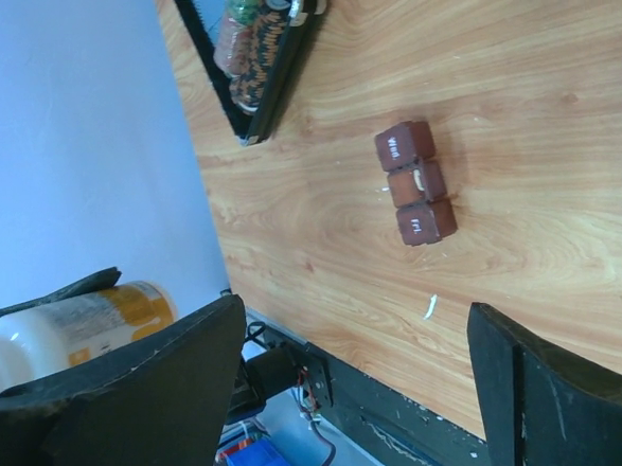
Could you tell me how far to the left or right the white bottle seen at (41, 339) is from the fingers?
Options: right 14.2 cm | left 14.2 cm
left 14.2 cm
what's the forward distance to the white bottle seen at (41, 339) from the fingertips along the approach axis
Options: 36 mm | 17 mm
17 mm
